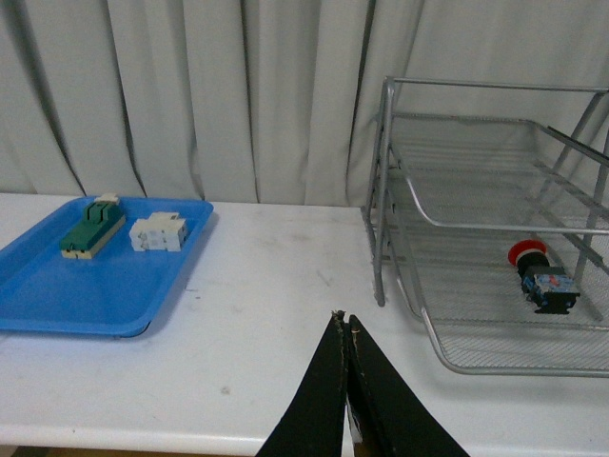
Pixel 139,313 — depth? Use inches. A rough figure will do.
approx. 19 in

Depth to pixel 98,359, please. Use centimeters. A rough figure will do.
approx. 41 cm

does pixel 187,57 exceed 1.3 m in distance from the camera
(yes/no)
no

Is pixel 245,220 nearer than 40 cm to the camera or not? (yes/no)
no

